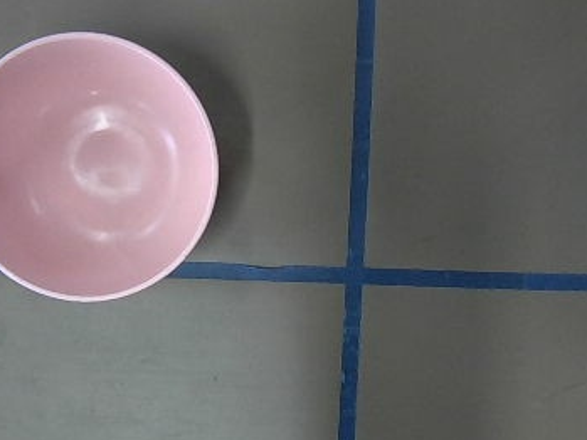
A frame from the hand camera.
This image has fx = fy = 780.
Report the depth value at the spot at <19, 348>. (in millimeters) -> It's 448 millimeters away.
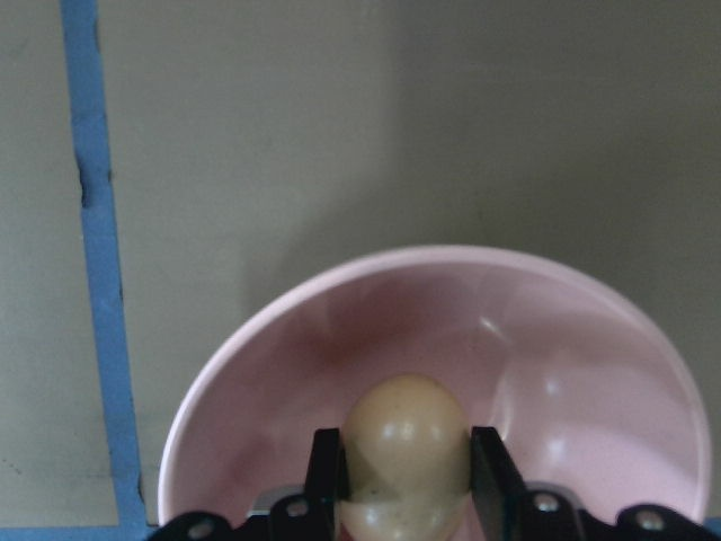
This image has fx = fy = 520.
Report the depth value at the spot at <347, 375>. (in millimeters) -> It's 166 millimeters away.
